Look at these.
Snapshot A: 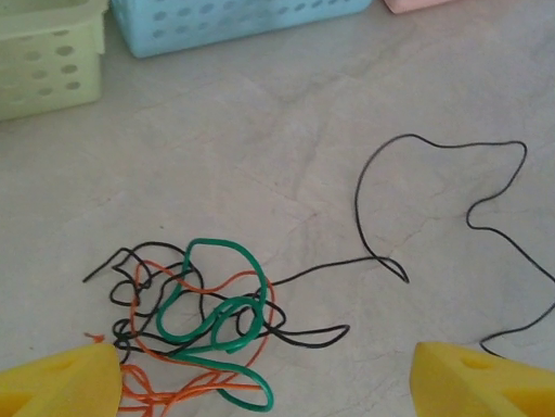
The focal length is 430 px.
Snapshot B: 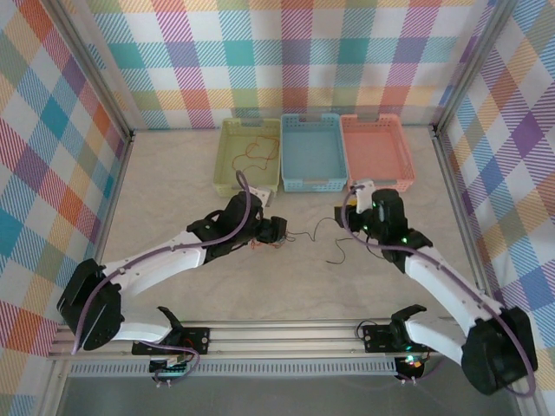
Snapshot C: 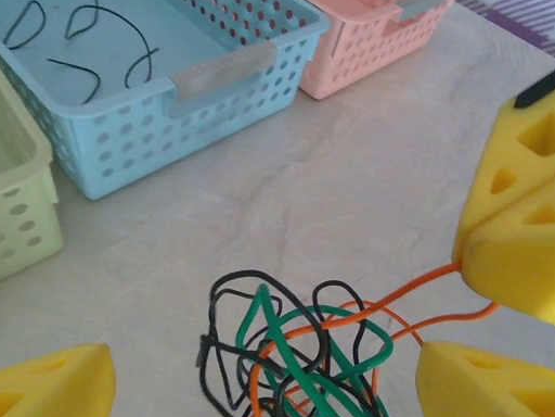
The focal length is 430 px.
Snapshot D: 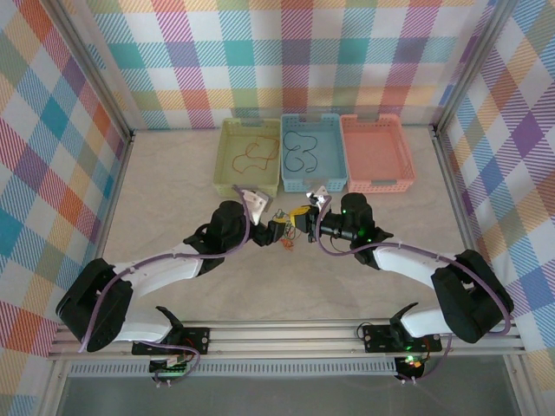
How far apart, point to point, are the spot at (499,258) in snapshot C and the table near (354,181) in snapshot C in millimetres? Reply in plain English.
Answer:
Measured in 3D, the distance from the spot at (499,258) in snapshot C to the table near (354,181) in snapshot C is 253 millimetres.
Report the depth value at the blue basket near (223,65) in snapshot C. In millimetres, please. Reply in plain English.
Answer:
The camera sees the blue basket near (223,65) in snapshot C at a depth of 251 millimetres.
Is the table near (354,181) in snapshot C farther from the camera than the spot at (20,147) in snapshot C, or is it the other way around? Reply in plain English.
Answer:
Between the table near (354,181) in snapshot C and the spot at (20,147) in snapshot C, the greater distance from the camera belongs to the table near (354,181) in snapshot C.
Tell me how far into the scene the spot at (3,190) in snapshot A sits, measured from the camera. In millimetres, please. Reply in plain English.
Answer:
The spot at (3,190) in snapshot A is at a depth of 220 millimetres.
